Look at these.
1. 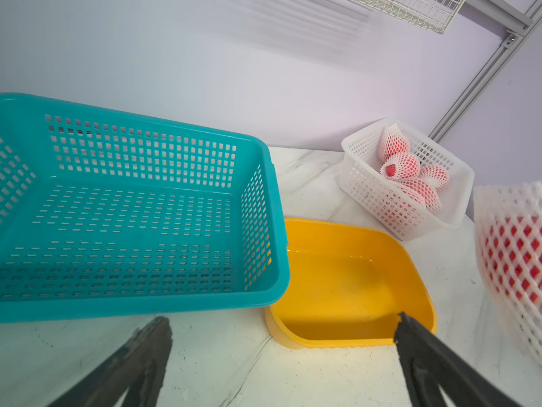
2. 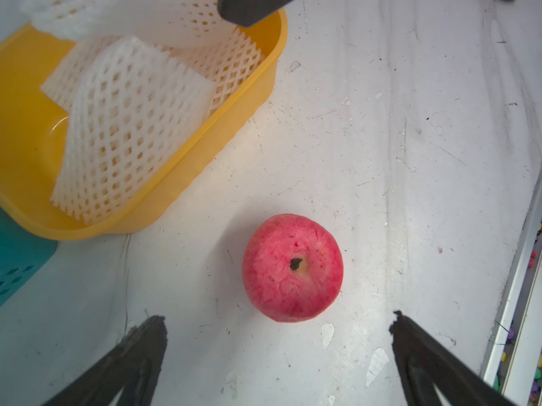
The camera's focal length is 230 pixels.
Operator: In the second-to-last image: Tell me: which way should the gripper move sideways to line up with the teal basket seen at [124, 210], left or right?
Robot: Left.
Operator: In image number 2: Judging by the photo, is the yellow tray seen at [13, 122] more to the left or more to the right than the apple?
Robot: Left.
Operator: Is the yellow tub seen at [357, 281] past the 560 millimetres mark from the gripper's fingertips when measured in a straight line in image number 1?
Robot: No.
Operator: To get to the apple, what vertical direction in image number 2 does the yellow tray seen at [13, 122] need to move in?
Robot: Down.
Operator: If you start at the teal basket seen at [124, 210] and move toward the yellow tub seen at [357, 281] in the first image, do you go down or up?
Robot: Down.
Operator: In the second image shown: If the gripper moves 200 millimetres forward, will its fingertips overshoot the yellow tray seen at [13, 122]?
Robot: Yes.
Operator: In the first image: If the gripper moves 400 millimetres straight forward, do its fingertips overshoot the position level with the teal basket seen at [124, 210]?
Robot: Yes.
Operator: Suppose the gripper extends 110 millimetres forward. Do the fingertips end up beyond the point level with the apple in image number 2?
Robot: Yes.
